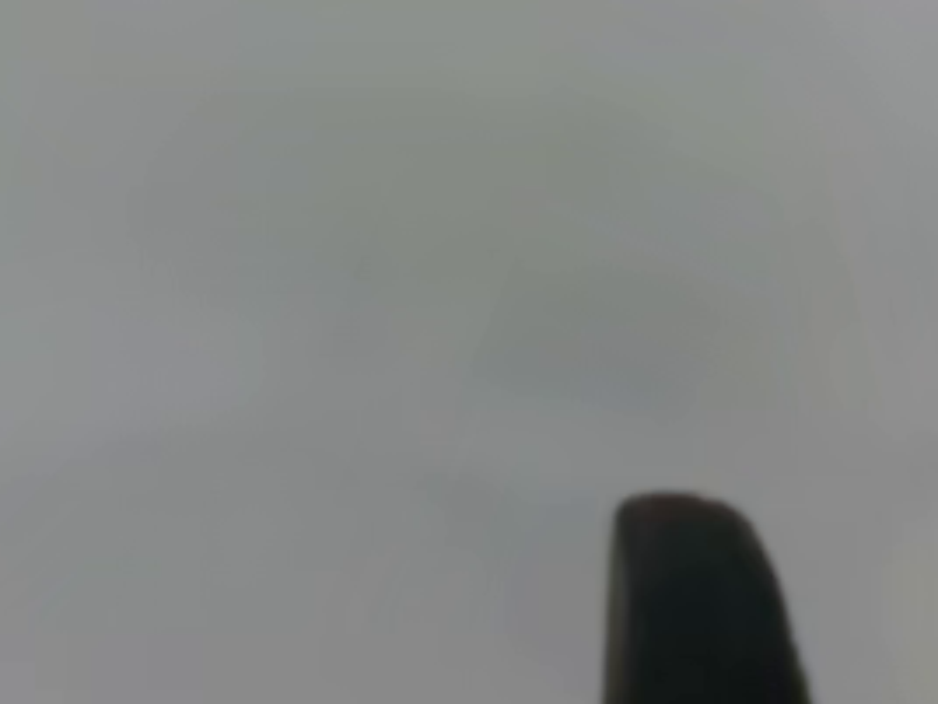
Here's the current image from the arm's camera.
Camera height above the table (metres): 0.48
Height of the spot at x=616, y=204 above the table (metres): 0.00
